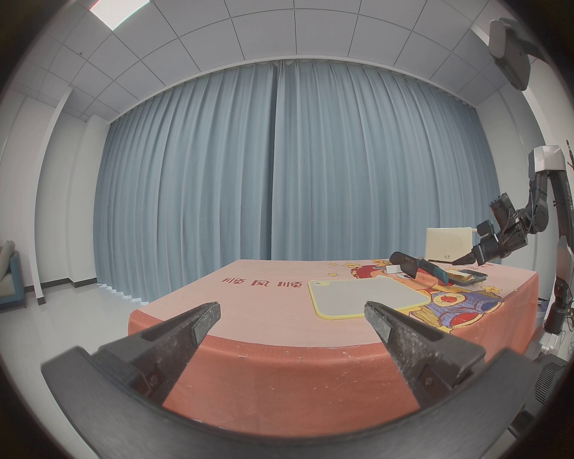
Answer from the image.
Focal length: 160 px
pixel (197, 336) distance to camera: 6.8 cm
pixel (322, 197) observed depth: 121.1 cm
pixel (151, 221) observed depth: 133.4 cm
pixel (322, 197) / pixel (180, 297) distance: 113.3 cm
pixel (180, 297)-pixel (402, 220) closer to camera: pixel (180, 297)
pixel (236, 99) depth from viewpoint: 129.0 cm
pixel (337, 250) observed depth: 119.7 cm
